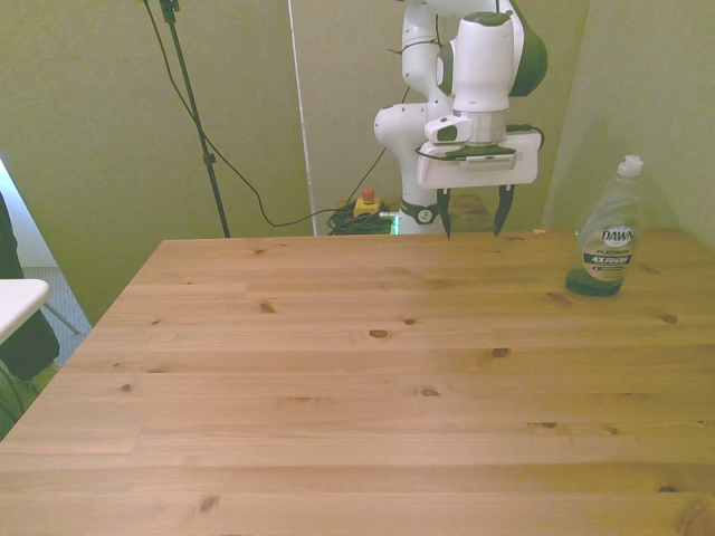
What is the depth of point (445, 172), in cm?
72.3
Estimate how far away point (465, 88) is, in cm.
65.2
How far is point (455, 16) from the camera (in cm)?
83.5
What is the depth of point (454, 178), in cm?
72.7
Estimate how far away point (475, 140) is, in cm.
67.5
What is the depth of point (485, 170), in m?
0.721
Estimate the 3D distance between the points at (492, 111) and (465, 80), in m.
0.060
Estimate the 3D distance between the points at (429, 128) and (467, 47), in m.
0.130
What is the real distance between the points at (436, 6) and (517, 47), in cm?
21.9
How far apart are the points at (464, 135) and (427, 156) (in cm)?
6.5
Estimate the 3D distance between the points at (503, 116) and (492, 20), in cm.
13.2
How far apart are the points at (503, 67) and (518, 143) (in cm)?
12.6
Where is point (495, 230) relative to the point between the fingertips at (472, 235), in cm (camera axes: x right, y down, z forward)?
4.0, -0.7, -0.9
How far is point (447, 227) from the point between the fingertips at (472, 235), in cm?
5.4
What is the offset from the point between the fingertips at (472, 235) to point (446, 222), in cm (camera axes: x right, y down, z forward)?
-5.2, -2.0, -2.4
